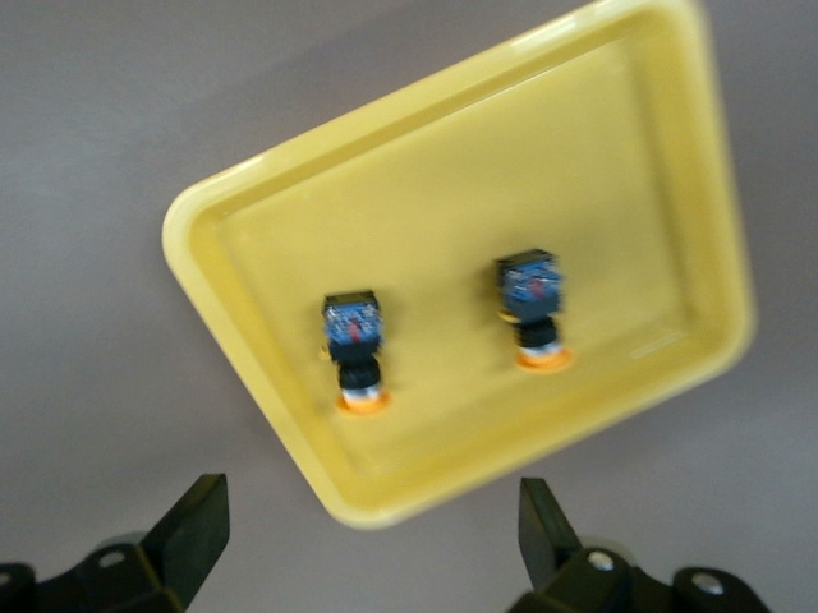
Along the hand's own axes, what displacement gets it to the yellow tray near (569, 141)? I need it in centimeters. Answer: I'd say 11.3 cm right, 14.9 cm up and 17.0 cm forward.
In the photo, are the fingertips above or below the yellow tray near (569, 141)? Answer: The fingertips appear below the yellow tray near (569, 141) in the photo.
